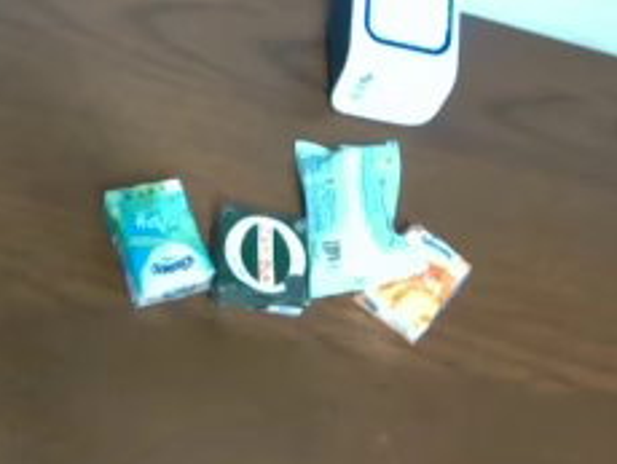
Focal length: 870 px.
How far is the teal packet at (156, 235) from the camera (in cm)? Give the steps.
Actual span ≈ 7.6 cm
Edge pixels: (140, 186), (177, 296)
Apparent span = √((177 - 140)² + (296 - 186)²) = 116 px
Depth = focal length · actual span / apparent span = 870 · 7.6 / 116 = 57.0 cm
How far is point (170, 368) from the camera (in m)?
0.545
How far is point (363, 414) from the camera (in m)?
0.570
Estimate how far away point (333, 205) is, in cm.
60.0
